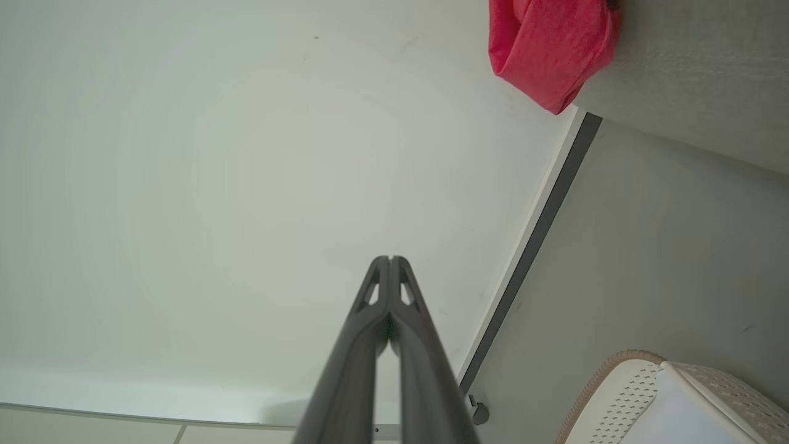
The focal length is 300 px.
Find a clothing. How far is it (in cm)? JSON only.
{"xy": [542, 49], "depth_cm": 18.9}
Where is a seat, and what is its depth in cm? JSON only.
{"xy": [690, 74], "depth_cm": 17.1}
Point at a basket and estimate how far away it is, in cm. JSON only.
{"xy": [616, 361], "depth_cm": 38.3}
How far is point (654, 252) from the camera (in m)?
0.49
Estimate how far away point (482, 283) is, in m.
0.83
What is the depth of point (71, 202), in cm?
62.5
